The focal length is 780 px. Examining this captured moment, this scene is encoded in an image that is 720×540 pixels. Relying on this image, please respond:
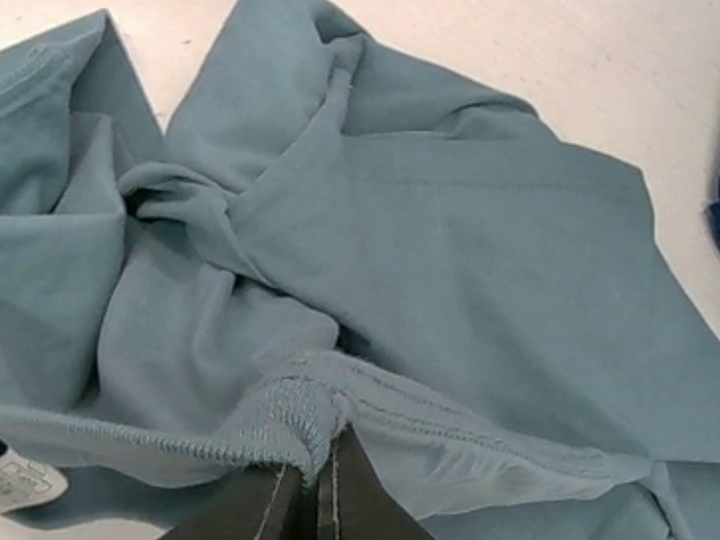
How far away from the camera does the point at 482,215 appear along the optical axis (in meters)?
0.351

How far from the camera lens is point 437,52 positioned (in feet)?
1.371

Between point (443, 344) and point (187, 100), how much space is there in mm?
146

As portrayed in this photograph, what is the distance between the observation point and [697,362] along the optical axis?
0.324 m

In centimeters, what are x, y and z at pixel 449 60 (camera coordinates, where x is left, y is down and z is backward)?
(-4.6, -10.7, -41.7)

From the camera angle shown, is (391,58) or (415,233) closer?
(415,233)

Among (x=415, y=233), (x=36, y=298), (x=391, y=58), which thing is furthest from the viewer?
(x=391, y=58)

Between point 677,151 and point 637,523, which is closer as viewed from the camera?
point 637,523

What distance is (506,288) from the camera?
0.336 metres

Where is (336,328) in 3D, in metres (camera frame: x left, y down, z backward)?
(0.009, 0.023, -0.297)

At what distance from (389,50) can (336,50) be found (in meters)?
0.043

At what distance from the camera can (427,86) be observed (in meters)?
0.386

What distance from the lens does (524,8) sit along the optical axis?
1.407 feet

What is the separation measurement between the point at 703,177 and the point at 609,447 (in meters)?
0.166

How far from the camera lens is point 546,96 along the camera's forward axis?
412 millimetres

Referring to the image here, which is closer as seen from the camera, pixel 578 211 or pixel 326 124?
pixel 326 124

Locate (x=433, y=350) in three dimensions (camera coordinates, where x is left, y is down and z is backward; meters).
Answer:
(-0.031, 0.034, -0.326)

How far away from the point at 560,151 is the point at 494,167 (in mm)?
33

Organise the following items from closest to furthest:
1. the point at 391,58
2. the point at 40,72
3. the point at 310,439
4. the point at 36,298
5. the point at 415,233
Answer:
the point at 310,439 < the point at 36,298 < the point at 40,72 < the point at 415,233 < the point at 391,58

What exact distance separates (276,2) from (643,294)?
0.663 feet

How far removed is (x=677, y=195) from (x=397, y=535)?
35.2 cm

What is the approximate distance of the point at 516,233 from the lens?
348mm

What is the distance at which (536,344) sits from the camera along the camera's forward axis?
0.326 m
